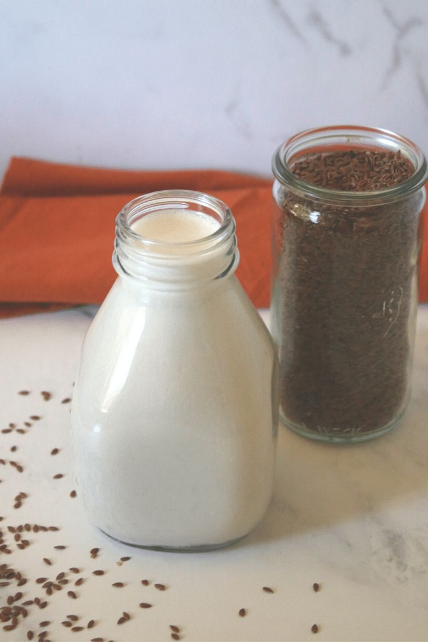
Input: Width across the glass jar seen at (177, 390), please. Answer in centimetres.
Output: It's about 8.0 cm across.
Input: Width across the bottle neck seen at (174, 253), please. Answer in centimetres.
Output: It's about 4.7 cm across.
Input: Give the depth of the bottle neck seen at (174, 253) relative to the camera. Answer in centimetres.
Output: The bottle neck seen at (174, 253) sits about 48.8 cm away.
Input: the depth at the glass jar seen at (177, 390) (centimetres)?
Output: Depth: 49.2 cm.
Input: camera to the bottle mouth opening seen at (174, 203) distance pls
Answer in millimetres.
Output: Depth: 521 mm.
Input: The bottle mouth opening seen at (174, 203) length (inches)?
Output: I'd put the bottle mouth opening seen at (174, 203) at 1.9 in.
